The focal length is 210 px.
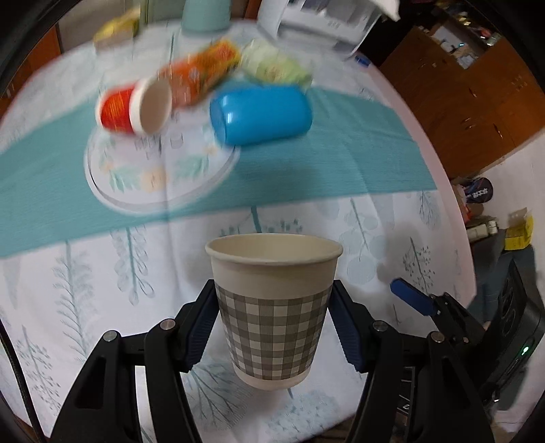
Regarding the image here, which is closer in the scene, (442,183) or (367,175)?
(367,175)

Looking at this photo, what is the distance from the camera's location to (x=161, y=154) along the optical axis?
194mm

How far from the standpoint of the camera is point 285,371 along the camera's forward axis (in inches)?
3.74

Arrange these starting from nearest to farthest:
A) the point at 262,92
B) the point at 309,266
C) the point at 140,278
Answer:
the point at 309,266
the point at 140,278
the point at 262,92

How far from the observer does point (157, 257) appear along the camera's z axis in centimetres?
16.7

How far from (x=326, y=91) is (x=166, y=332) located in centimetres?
41.0

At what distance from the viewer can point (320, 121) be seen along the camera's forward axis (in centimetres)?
27.7

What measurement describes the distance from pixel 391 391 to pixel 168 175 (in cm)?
23.0

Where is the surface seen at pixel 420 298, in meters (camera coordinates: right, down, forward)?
(0.146, 0.066, 0.160)

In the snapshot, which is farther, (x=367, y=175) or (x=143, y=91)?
(x=367, y=175)

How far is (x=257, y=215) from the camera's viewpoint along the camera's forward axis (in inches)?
8.10

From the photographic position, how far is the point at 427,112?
44.53 inches

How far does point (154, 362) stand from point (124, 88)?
9.42 inches

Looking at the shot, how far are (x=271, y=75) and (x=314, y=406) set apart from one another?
41.1cm

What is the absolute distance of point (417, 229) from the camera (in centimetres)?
27.6

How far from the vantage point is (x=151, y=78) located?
0.461 feet

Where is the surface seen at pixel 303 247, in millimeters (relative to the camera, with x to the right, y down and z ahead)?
(19, 10, 125)
